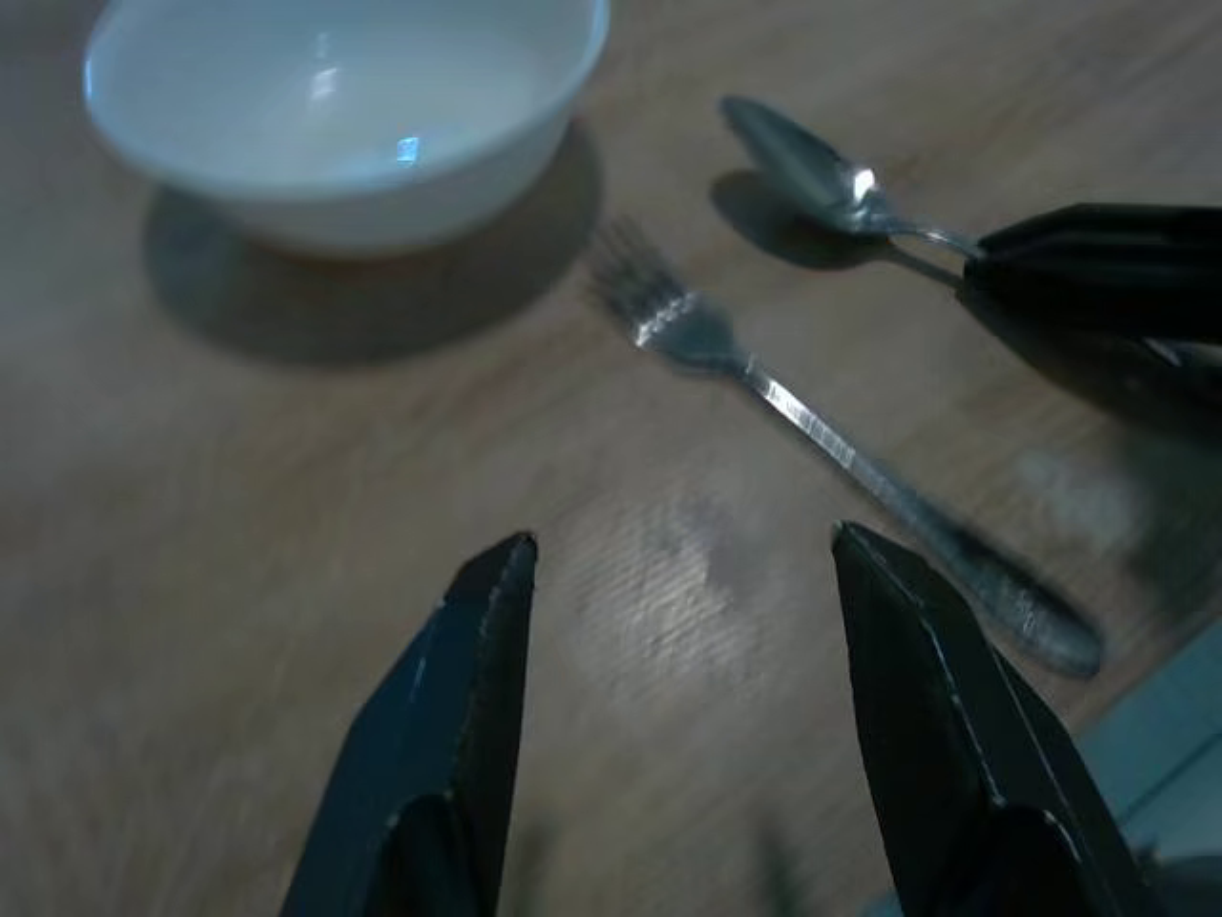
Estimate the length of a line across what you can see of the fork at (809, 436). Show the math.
Actual size ≈ 17.9 cm
Edges: (593, 248), (1086, 677)
Size in pixels = √((1086 − 593)² + (677 − 248)²) = 654 px
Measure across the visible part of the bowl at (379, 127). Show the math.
Actual size ≈ 12.2 cm
Edges: (96, 127), (566, 127)
Size in pixels = 566 − 96 = 470 px
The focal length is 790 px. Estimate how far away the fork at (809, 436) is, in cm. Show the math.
Distance = focal length × actual size / size in pixels = 790 × 17.9 / 654 = 21.6 cm
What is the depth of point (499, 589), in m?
0.087
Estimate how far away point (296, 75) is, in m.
0.262
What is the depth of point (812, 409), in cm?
21.7
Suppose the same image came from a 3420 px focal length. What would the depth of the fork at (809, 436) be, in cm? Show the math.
Distance = focal length × actual size / size in pixels = 3420 × 17.9 / 654 = 93.6 cm
